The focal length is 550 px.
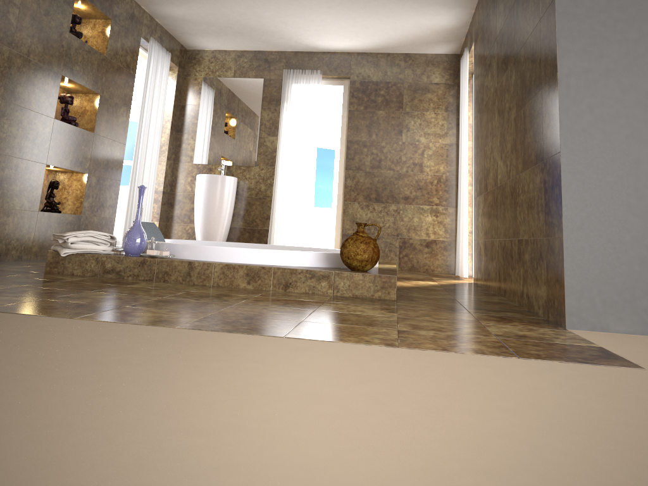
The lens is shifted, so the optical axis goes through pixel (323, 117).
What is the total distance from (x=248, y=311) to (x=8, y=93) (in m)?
2.66

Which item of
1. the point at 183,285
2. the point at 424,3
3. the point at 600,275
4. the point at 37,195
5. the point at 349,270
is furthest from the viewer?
the point at 424,3

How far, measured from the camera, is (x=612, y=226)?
88.2 inches

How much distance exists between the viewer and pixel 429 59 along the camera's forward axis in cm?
644

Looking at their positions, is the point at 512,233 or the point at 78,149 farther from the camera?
the point at 78,149

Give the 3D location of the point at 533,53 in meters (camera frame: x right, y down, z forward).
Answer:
(1.10, -0.33, 2.86)

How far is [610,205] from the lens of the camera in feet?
7.41

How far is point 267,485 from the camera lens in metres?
0.66

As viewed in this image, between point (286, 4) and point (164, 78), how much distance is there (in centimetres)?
176

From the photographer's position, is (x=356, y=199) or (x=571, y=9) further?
(x=356, y=199)

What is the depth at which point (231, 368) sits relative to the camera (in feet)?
3.97

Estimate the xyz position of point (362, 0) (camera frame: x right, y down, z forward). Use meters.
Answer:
(0.37, -1.10, 5.16)

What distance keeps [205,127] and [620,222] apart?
16.7 feet

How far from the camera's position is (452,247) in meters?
5.94

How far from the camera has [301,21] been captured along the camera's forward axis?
5.76 m

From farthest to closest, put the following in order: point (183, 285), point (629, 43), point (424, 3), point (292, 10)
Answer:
point (292, 10) → point (424, 3) → point (183, 285) → point (629, 43)

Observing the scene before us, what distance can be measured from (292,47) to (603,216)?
4.74m

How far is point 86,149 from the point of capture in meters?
4.71

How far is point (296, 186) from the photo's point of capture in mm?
6297

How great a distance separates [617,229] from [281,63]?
488 centimetres

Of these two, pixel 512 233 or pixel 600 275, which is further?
pixel 512 233

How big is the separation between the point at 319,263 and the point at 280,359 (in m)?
1.96

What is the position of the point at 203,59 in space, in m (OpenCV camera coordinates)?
(-1.50, -0.71, 6.80)
